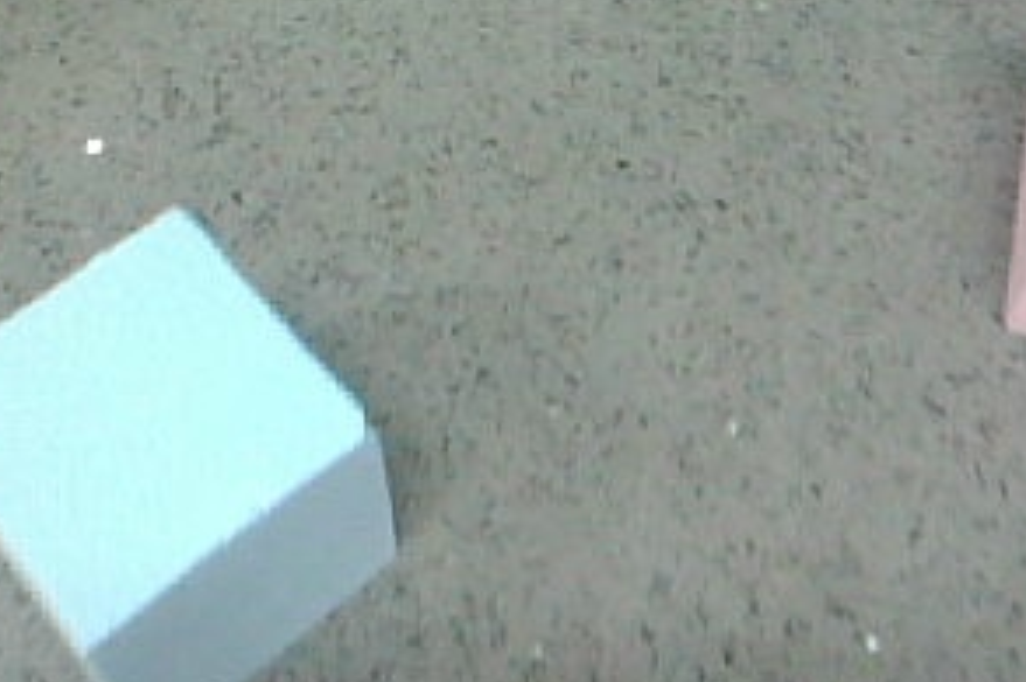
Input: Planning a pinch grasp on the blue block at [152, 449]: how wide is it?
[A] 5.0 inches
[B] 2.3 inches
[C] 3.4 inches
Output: B
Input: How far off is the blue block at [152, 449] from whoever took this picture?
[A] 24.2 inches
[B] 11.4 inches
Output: B
